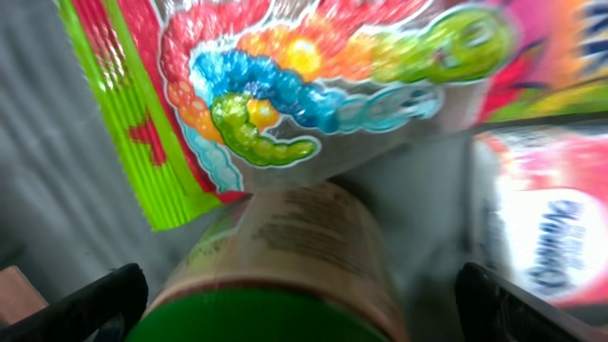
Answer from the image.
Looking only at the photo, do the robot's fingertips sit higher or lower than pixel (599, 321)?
Higher
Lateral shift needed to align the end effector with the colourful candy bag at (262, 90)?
Left: 8 millimeters
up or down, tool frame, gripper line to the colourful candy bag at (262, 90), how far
Up: 58 millimeters
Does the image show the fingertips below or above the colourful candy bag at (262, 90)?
Below
